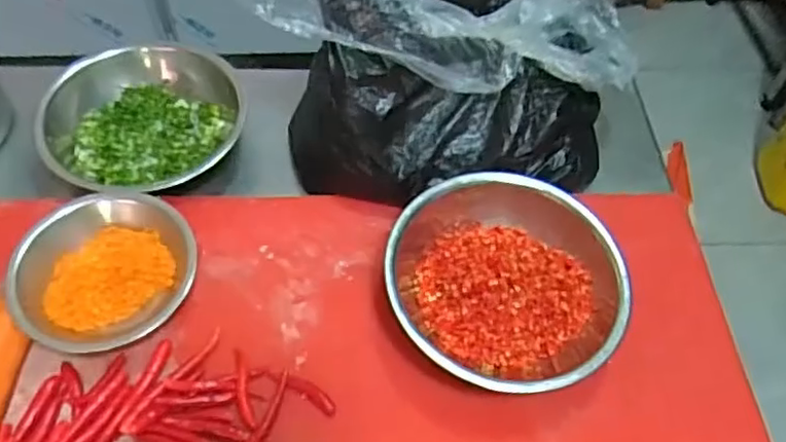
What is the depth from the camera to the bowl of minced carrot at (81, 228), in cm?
51.3
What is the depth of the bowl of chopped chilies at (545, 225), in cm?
53.2
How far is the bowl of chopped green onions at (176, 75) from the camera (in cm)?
60.4
